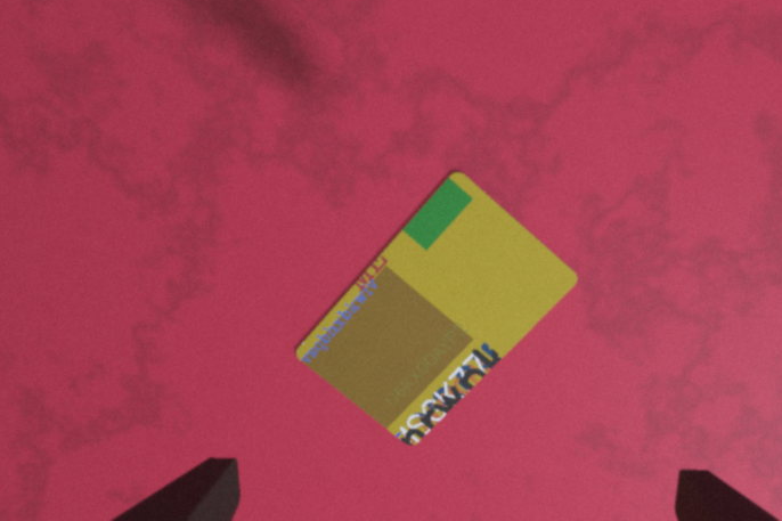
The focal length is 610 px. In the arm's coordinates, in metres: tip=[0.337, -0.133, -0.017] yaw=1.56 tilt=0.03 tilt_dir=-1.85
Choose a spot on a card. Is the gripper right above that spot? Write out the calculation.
Card: at (437, 310)
Where the gripper would land: (467, 341)
Gap right in the image ≈ -0.010 m
Gap up in the image ≈ 0.011 m
Image right, in the arm's axes = (cos(yaw), sin(yaw)) = (cos(1.56), sin(1.56)) = (0.011, 1.000)
Image up, in the arm's axes = (-sin(yaw), cos(yaw)) = (-1.000, 0.011)
Move = gap right × image right + gap up × image up = -0.010 × (0.011, 1.000) + 0.011 × (-1.000, 0.011) = (-0.011, -0.010) m
Goal = tip + move = (0.337, -0.133) + (-0.011, -0.010) = (0.326, -0.143) m
Length of the move = √((-0.011)² + (-0.010)²) = 0.015 m
Lined up (within 0.02 m)? 0.015 < 0.02, so yes
